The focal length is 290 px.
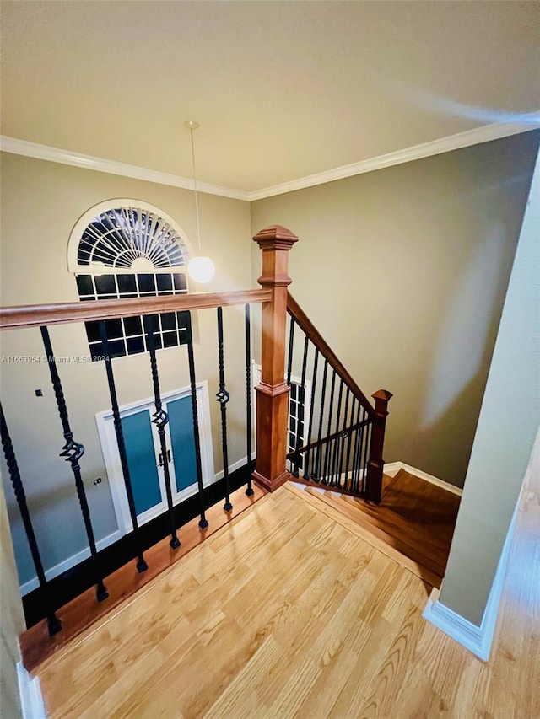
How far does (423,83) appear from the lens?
5.80 feet

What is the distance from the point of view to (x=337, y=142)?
8.54 feet

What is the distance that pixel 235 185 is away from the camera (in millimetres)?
3896

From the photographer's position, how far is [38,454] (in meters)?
3.05

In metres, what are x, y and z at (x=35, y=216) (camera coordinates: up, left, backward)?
(1.37, 2.24, -2.77)

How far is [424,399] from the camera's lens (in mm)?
3049

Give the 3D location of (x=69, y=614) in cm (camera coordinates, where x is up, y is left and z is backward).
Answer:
(-85, 67, -96)

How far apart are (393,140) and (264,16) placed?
1.70m

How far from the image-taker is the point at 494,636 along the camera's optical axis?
1102 millimetres

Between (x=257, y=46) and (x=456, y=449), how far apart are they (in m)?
3.49

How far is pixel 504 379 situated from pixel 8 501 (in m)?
4.21

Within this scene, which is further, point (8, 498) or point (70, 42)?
point (8, 498)

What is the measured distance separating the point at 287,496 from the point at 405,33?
2340 mm

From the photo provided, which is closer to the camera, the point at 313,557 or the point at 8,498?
the point at 313,557

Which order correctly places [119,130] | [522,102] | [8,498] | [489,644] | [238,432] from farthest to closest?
[238,432]
[8,498]
[119,130]
[522,102]
[489,644]

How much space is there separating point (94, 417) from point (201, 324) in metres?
1.81

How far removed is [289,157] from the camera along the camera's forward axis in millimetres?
2939

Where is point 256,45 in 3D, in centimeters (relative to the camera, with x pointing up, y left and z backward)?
(160, 7, -148)

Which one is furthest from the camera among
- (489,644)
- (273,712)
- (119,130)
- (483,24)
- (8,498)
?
(8,498)

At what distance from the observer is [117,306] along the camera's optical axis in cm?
83

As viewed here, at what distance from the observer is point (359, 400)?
2207mm

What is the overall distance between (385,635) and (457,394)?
7.77ft

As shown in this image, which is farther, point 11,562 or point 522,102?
point 522,102
